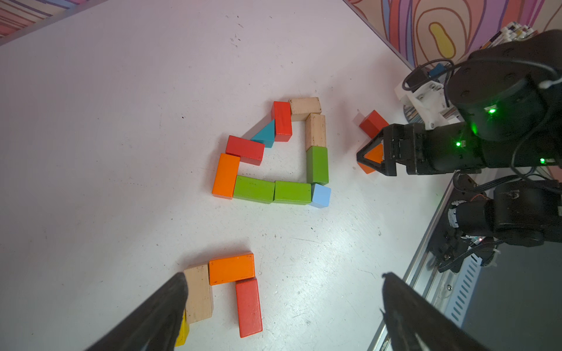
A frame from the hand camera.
### How much do the fingers need to go left or right to get in line with the red brick at pixel (373, 122) (centimetres)? Count right as positive.
18.1

### Along the gripper's forward direction, how far do the fingertips have left to the red brick at pixel (373, 122) (centimetres)?
32.5

